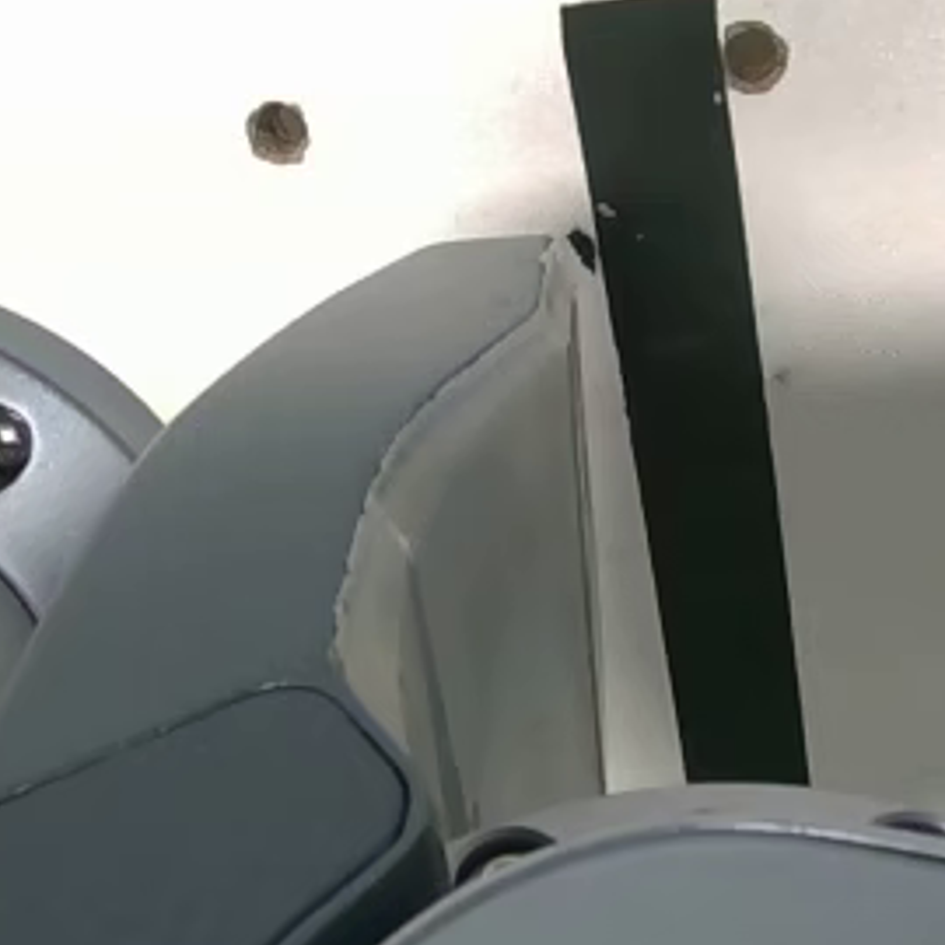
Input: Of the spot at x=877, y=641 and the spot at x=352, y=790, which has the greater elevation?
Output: spot at x=352, y=790
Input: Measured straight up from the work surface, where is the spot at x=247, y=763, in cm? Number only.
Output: 12.4
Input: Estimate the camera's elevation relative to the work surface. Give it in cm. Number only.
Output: 18.0
